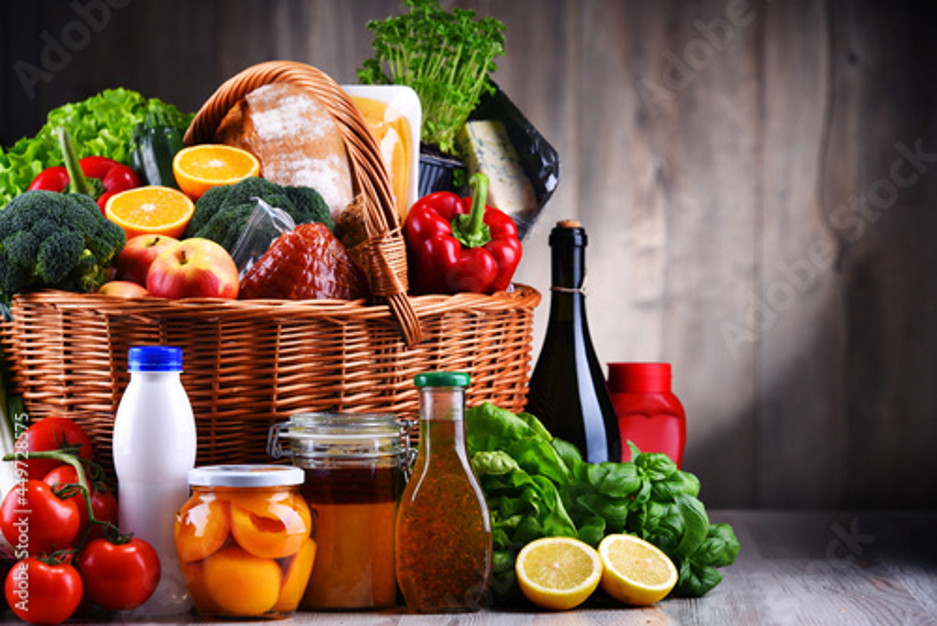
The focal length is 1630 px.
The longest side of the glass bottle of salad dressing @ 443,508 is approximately 0.2m.
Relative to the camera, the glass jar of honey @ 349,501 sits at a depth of 1.3m.
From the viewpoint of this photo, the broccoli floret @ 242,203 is 1.5m away.
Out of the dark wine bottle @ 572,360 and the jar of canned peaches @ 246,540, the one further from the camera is the dark wine bottle.
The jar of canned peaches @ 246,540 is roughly 0.1m across.
